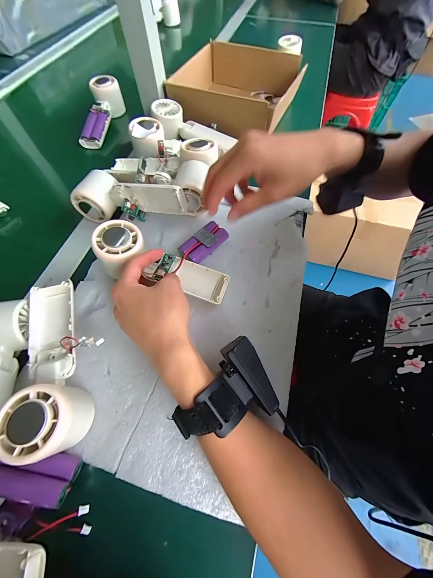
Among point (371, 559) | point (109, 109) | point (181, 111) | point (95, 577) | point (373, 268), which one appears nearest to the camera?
point (371, 559)

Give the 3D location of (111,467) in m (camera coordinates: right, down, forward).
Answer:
(-0.097, 0.165, 0.211)

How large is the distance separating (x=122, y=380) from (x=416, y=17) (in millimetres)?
1478

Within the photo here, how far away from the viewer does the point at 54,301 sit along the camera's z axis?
25.7cm

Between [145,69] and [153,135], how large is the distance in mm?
132

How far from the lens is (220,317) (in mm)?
277

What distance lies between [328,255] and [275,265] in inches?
35.68

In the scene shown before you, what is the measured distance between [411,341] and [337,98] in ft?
4.41

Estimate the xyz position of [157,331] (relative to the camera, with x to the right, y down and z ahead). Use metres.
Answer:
(-0.049, 0.035, 0.190)

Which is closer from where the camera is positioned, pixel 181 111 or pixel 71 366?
pixel 71 366

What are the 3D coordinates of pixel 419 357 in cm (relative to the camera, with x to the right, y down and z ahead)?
(18.9, 6.3, 21.2)

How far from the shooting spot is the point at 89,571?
0.19 metres

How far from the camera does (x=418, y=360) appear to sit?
8.31 inches

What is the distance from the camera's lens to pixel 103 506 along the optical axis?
9.80 inches

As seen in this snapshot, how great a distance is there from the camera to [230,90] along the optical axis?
1.770 feet

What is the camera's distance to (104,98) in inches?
18.11

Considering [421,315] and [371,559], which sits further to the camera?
[421,315]

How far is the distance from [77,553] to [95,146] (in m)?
0.57

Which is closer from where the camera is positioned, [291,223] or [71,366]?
[71,366]

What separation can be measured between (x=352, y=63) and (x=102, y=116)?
3.730ft

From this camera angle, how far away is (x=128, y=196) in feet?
1.06

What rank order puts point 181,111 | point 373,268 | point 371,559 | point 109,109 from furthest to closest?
point 373,268
point 109,109
point 181,111
point 371,559

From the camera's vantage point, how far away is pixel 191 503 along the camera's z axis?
7.85 inches
